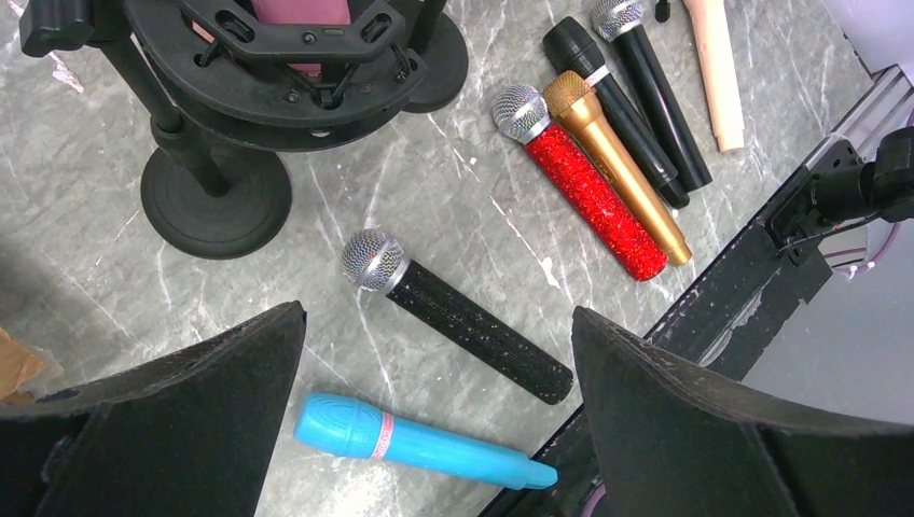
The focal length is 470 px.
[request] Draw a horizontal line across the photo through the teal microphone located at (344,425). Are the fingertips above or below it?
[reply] In the photo, the fingertips are above the teal microphone located at (344,425).
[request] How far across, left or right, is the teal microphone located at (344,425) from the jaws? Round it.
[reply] Approximately 3 in to the left.
